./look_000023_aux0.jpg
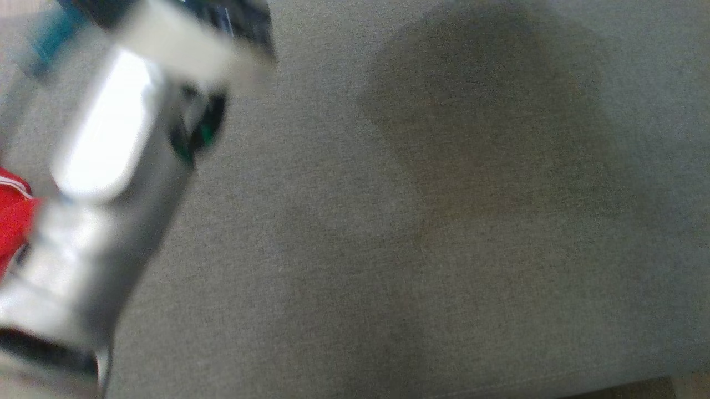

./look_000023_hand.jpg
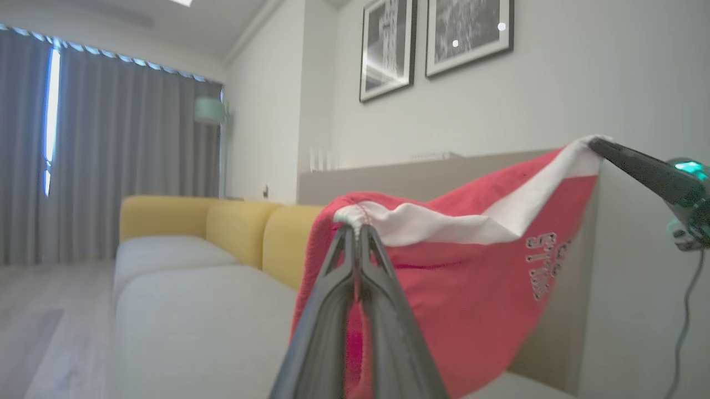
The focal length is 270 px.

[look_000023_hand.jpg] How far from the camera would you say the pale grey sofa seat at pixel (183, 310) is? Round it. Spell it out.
Seventy-nine centimetres.
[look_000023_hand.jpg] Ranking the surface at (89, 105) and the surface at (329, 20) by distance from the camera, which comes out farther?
The surface at (89, 105).
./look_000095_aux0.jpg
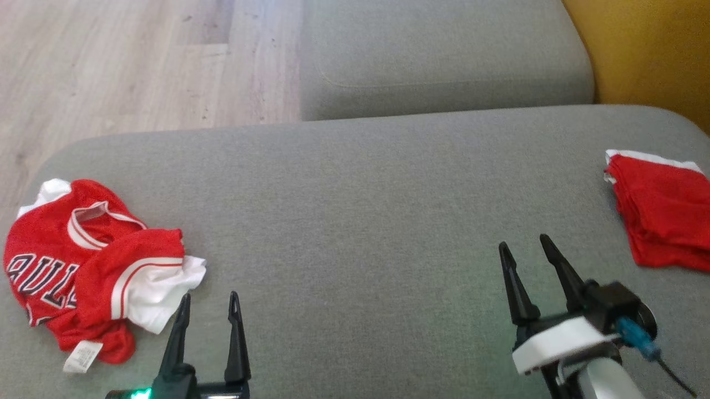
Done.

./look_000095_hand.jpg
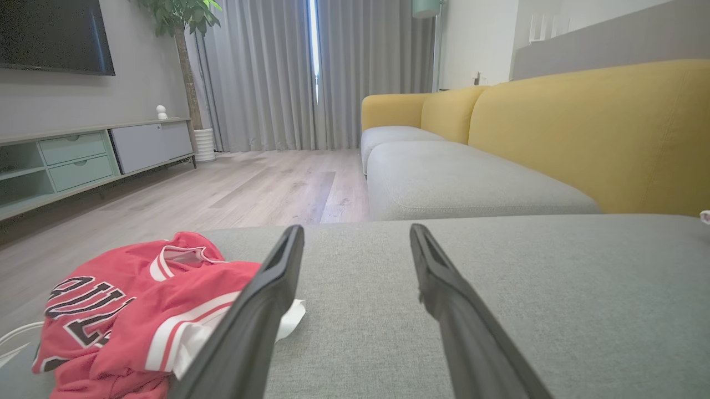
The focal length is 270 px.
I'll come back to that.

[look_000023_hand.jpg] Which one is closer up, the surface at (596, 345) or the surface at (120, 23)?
The surface at (596, 345).
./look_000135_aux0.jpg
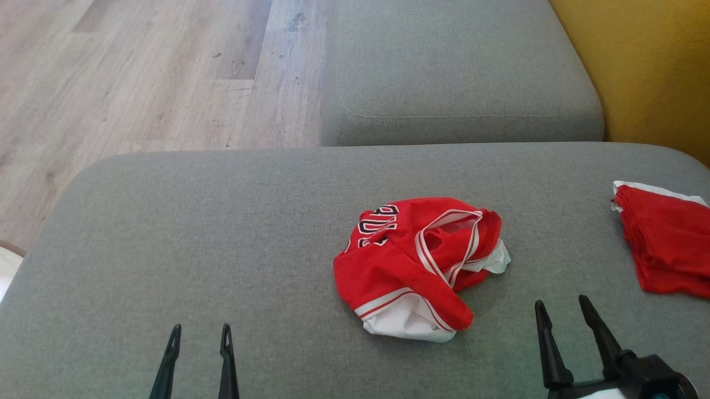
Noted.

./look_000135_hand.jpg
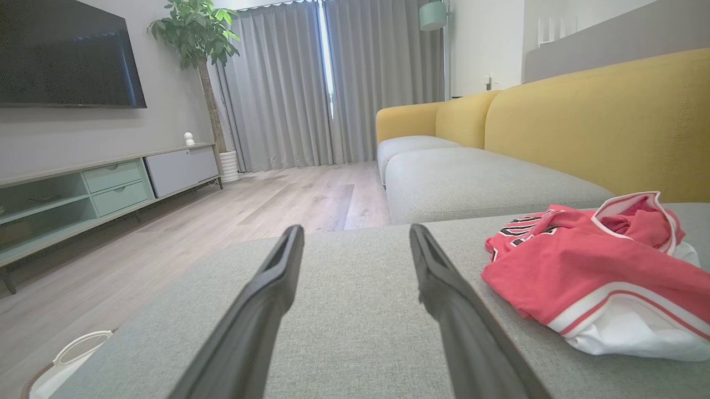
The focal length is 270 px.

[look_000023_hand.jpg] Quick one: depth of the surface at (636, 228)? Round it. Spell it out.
Seventy-seven centimetres.
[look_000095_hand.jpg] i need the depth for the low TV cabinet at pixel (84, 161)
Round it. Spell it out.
One hundred fifty-eight centimetres.
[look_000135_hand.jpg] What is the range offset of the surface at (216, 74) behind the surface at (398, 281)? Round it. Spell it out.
Three hundred fifteen centimetres.
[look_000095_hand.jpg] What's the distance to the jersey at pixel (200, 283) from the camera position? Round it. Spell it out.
Twenty-five centimetres.
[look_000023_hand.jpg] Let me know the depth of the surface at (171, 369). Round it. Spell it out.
Fifty-three centimetres.
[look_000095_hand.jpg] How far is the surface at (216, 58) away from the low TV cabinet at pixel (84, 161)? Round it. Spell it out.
Two hundred thirty-six centimetres.
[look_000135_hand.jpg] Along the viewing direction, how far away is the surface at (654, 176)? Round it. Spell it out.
Sixty-three centimetres.
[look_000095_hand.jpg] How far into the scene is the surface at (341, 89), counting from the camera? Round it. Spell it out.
Three hundred forty-five centimetres.
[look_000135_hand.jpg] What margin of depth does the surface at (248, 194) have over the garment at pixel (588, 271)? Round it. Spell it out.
Two hundred thirty-four centimetres.
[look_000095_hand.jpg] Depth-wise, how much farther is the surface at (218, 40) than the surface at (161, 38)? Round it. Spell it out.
Fifty-eight centimetres.
